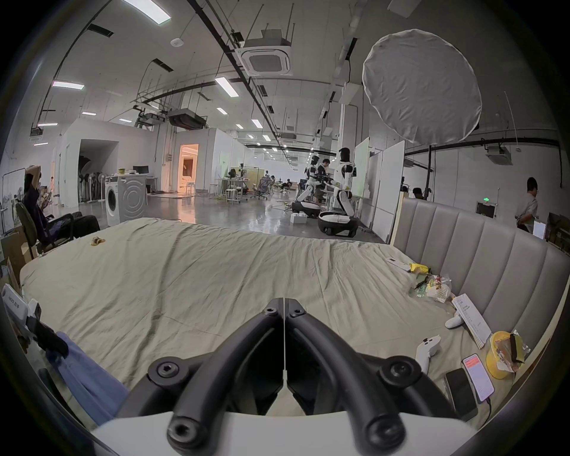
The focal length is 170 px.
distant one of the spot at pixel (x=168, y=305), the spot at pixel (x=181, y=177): the spot at pixel (x=181, y=177)
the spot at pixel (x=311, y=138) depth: 7.0 m
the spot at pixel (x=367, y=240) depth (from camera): 2.7 m
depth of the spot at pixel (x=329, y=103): 5.4 m
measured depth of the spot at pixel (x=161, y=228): 0.9 m
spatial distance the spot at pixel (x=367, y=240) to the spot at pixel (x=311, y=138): 6.0 m
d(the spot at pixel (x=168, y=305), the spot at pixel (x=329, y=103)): 7.6 m
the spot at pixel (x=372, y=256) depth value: 0.8 m
